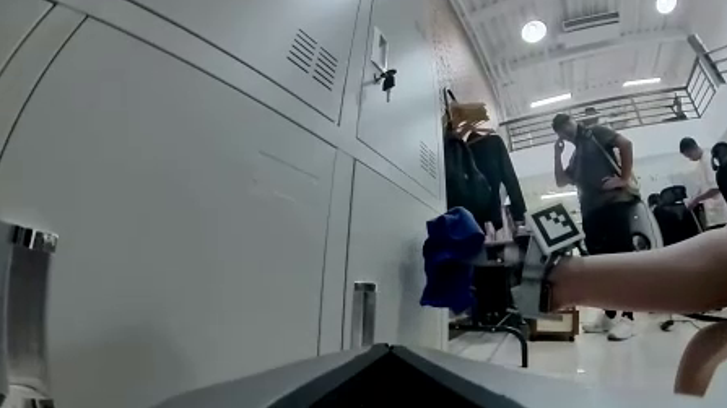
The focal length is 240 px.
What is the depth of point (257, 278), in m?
0.181
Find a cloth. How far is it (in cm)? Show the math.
Pixel: (454, 243)
Edges: (444, 305), (459, 209)
Span in the image = sqrt((459 - 444)^2 + (305 - 209)^2) = 97 px
Actual span: about 14.1 cm
Distance = focal length * actual span / span in the image = 240 * 14.1 / 97 = 34.9 cm
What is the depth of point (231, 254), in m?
0.167
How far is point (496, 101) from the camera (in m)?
4.620
